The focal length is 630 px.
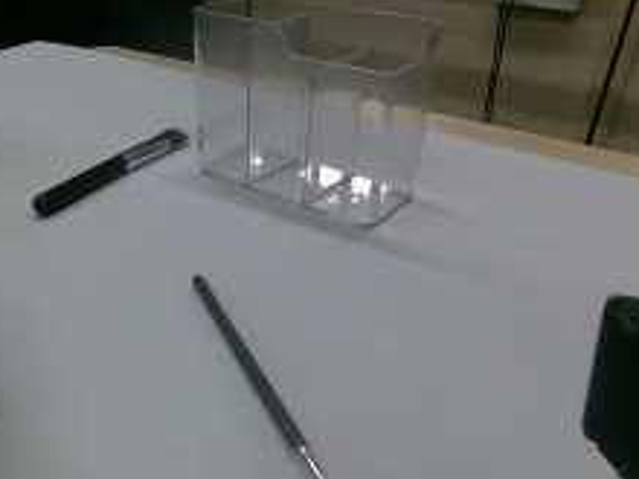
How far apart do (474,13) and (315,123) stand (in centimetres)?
128.5

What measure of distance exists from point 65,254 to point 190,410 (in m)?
0.130

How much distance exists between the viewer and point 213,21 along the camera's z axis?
34.9 centimetres

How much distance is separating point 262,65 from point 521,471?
0.233 metres

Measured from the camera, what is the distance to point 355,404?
0.765 feet

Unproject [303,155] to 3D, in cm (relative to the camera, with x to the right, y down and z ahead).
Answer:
(-1.0, -4.6, 35.2)

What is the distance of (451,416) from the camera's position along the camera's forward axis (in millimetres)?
232

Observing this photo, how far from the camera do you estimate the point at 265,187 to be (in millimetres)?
377

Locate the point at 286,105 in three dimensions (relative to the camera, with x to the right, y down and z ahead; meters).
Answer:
(-0.019, -0.072, 0.346)

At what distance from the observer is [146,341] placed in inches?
9.97

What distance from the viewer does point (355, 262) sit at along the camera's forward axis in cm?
32.0

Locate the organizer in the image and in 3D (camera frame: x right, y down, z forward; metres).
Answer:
(312, 105), at (-0.005, -0.069, 0.336)

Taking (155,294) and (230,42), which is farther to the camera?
(230,42)

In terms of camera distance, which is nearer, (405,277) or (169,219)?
(405,277)

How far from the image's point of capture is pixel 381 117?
0.320m

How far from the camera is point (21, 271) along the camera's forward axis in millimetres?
289

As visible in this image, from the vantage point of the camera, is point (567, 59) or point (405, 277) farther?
point (567, 59)

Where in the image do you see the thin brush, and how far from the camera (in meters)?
[271,404], 0.224 meters

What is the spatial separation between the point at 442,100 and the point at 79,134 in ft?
4.195
